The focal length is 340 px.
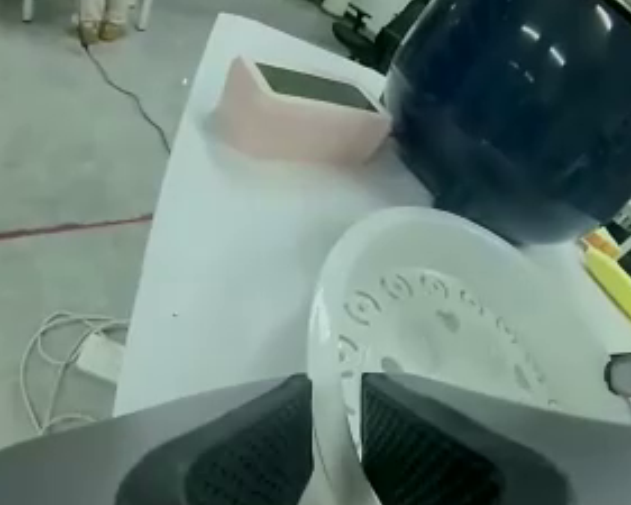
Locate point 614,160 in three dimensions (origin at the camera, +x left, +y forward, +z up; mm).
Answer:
(-224, 195, 63)

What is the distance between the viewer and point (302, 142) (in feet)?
0.780

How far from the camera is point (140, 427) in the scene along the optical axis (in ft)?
0.244

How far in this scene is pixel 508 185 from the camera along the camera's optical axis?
23.7 cm

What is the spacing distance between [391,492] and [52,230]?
110.3 centimetres

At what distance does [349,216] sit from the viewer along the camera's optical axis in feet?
0.768

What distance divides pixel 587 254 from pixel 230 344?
1.549 feet

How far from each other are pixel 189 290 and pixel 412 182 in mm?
233

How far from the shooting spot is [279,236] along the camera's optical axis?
0.195 m

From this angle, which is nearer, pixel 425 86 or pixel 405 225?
pixel 405 225

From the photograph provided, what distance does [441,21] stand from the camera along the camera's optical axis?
0.745 feet

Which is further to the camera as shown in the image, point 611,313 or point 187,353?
point 611,313

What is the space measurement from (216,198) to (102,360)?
2.477 feet

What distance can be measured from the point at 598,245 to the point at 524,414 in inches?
21.09

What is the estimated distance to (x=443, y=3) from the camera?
8.97 inches

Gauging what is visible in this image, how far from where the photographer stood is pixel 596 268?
37.6 cm

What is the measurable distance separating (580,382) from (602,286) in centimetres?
31.9

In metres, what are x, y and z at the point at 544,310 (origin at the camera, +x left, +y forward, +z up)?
(-0.145, 0.191, -0.041)

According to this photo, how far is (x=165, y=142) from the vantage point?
1288 mm

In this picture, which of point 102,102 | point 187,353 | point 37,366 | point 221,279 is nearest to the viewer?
point 187,353

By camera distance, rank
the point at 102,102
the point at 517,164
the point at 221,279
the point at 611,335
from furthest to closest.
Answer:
the point at 102,102
the point at 611,335
the point at 517,164
the point at 221,279

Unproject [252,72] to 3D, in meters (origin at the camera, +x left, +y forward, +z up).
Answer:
(0.044, 0.210, 0.122)

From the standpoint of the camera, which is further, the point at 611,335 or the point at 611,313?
the point at 611,313
